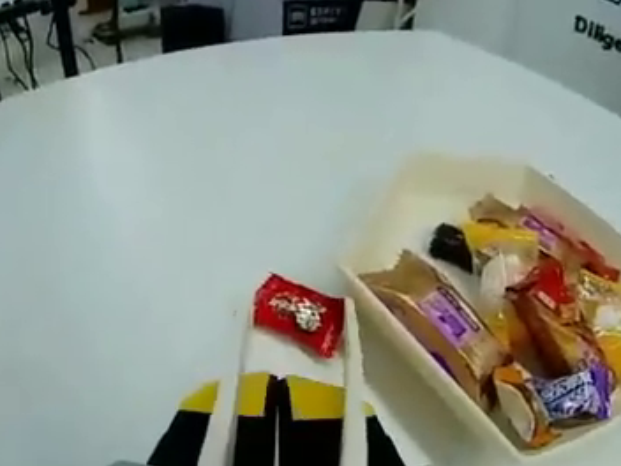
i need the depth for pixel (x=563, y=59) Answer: 176.6 centimeters
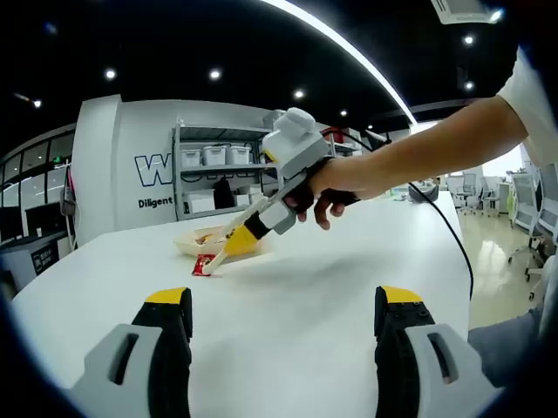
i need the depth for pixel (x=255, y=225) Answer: 21.6 centimeters
